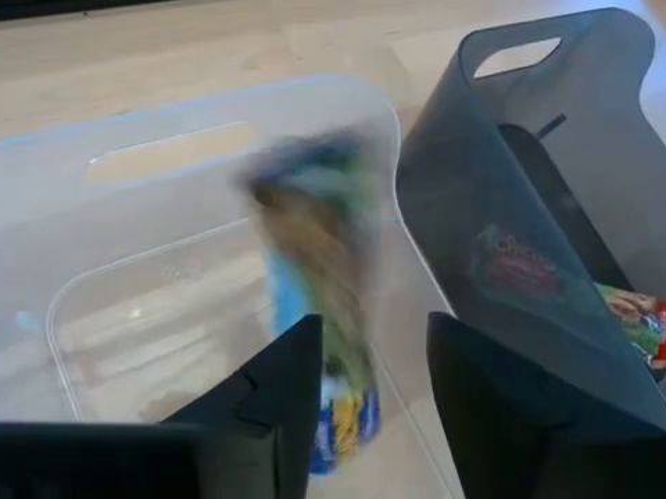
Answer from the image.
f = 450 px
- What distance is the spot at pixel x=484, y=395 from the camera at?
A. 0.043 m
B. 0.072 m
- B
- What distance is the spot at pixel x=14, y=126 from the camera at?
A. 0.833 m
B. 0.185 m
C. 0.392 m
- B
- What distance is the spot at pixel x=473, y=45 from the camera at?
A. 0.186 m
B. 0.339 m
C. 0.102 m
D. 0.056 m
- A
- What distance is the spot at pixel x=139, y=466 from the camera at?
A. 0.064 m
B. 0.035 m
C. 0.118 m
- B
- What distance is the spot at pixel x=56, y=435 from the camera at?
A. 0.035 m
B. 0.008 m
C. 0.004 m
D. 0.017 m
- A
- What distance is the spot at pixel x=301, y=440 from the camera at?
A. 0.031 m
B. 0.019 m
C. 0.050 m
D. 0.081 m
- D
